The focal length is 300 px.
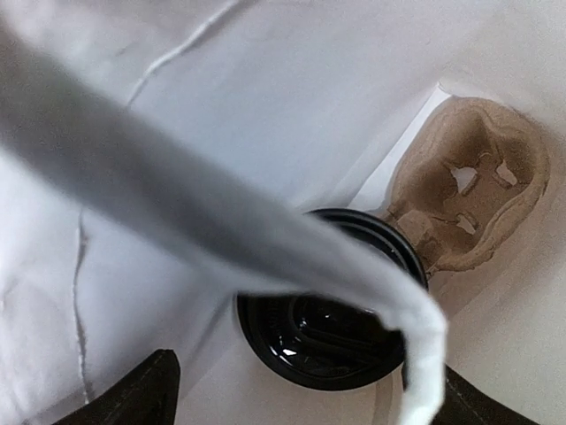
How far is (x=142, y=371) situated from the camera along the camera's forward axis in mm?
74

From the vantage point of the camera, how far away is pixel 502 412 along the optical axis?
0.048 metres

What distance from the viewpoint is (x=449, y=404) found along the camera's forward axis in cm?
6.3

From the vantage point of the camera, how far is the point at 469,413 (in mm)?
53

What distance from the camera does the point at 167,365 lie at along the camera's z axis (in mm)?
88

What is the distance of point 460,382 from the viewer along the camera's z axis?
0.211 feet

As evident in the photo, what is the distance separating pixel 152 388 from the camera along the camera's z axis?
0.074 metres

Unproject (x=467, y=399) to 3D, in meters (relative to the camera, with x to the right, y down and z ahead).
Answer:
(0.046, 0.048, 0.056)

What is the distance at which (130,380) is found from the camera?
0.225 ft

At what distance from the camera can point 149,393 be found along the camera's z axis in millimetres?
72
